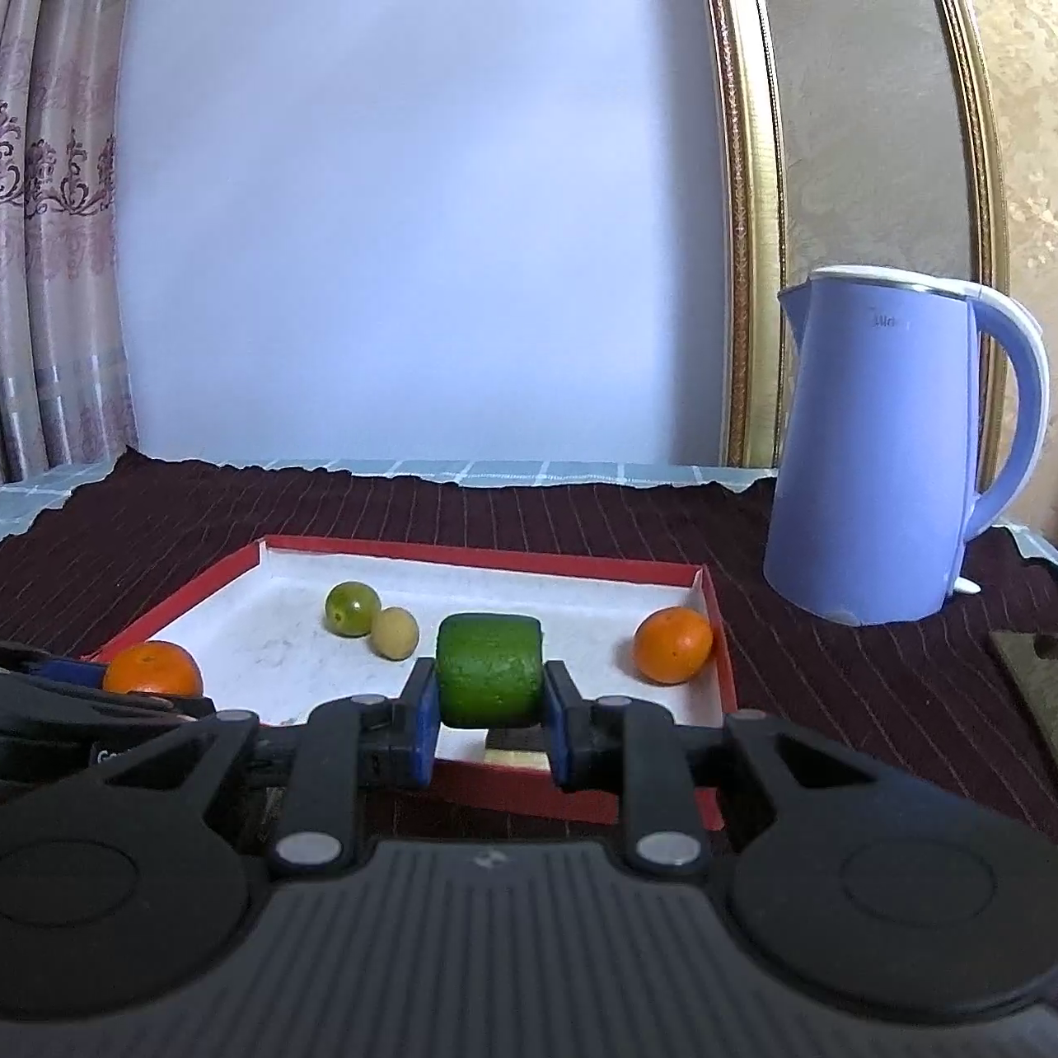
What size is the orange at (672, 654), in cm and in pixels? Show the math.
Physical span ≈ 4.0 cm
Endpoints: (672, 607), (672, 684)
Span in the image = 684 - 607 = 77 px
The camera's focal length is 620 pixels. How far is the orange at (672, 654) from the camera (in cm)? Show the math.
Distance from the camera = focal length * physical span / span in the image = 620 * 4.0 / 77 = 32.2 cm
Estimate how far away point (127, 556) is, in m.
0.49
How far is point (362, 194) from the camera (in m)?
0.90
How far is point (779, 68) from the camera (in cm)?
57.2
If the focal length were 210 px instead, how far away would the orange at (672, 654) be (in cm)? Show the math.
Distance from the camera = focal length * physical span / span in the image = 210 * 4.0 / 77 = 10.9 cm
